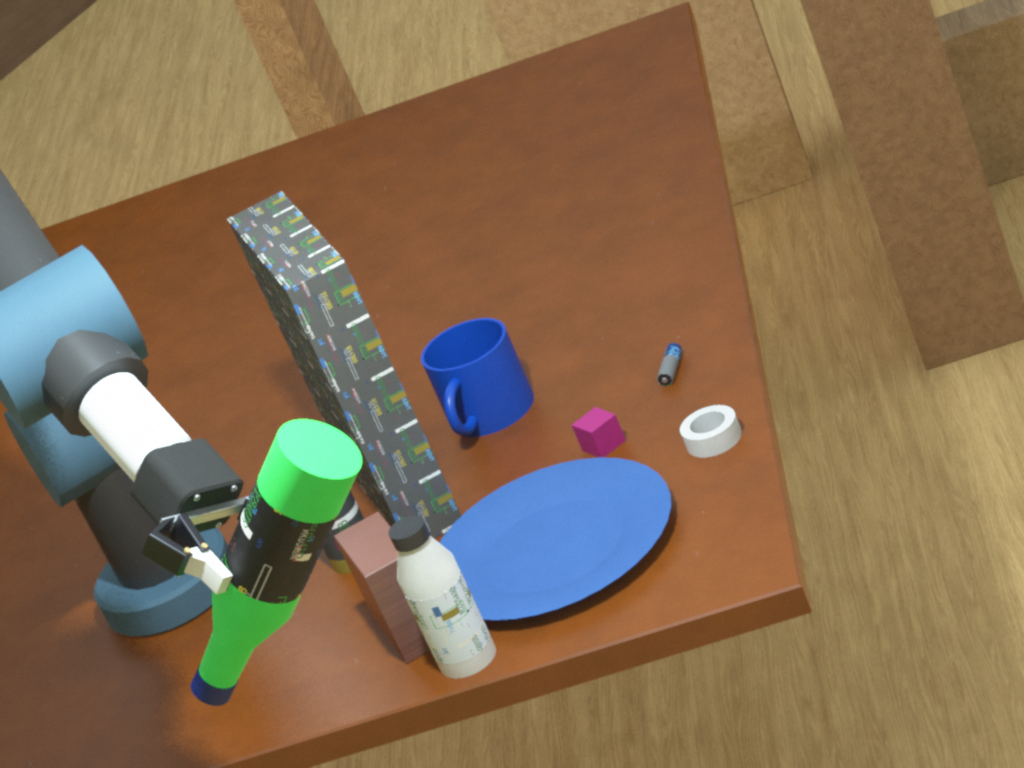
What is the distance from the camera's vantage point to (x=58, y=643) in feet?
7.796

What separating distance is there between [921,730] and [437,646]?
1.042m

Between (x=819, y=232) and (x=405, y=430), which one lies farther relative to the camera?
(x=819, y=232)

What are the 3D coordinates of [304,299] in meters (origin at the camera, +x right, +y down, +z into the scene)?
(-0.171, -0.070, 2.166)

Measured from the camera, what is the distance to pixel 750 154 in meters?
4.151

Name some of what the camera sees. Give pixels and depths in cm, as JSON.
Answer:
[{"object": "bottle", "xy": [440, 600], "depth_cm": 206.6}]

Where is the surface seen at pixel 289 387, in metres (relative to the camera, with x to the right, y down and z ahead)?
(-0.222, 0.004, 2.630)

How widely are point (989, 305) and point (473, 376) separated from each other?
1347 mm

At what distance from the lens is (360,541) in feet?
7.058

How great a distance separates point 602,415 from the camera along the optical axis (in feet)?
7.566

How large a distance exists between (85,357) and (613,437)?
0.580 meters

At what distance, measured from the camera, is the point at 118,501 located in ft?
7.496

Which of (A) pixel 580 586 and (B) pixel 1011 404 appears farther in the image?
(B) pixel 1011 404

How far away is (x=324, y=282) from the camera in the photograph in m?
2.166

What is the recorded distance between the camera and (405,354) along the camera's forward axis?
2.599 meters

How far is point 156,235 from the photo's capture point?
3071 millimetres

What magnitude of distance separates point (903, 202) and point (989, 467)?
373mm

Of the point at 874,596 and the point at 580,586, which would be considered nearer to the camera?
the point at 580,586
